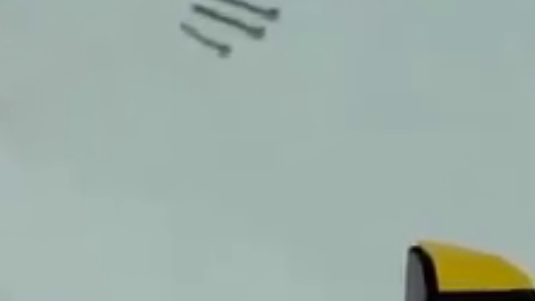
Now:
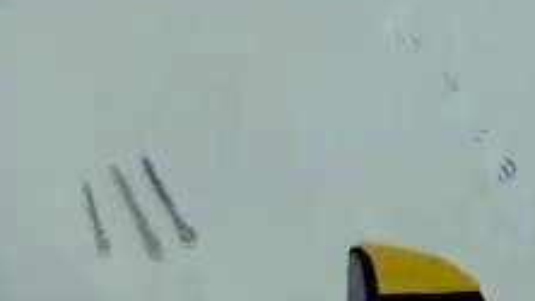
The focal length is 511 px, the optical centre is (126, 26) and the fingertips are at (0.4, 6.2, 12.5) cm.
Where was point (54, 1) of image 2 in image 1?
out of view
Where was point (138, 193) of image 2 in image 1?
[219, 10]
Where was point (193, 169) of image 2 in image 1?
out of view
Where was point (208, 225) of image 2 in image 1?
[283, 1]
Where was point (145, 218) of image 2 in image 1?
[234, 19]
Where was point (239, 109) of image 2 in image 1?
out of view
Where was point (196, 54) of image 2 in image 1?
out of view
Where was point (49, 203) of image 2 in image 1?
[163, 45]
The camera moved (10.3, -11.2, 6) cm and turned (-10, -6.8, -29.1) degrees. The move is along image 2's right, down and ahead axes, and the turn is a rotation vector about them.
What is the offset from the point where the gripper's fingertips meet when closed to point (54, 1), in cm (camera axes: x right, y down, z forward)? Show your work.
In image 1: out of view, so can't triangulate
Estimated depth ≈ 32.6 cm
Right of the camera = (x - centre x) * depth / focal length = (54 - 126) * 32.6 / 511 = -4.6 cm
Down from the camera = (y - centre y) * depth / focal length = (1 - 26) * 32.6 / 511 = -1.6 cm
From the fingertips = (right, down, depth) - fingertips = (-4.6, -1.6, 32.6) - (0.4, 6.2, 12.5) = (-5.0, -7.8, 20.1) cm
Between the fingers? no
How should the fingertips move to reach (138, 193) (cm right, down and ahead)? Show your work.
In image 1: (219, 10)
Lens distortion: small
Corrected for the turn = (219, 10) rotated by (10, 6.8, 29.1) degrees = (301, -13)
Disparity in y = -13 - 193 = -206 px
Pixels from centre = -13 - 26 = -39 px
Depth = (focal length * move down - pixels from centre * move ahead) / disparity = (511 * (-11.2) - (-39) * 6) / (-206) = (-5723.2 - (-234)) / (-206) = -5489.2 / (-206) = 26.6 cm
Right of the camera ≈ 0.7 cm
Down from the camera ≈ 9.1 cm
From the fingertips = (right, down, depth) - fingertips = (0.7, 9.1, 26.6) - (0.4, 6.2, 12.5) = (0.3, 2.9, 14.1) cm
Between the fingers? no
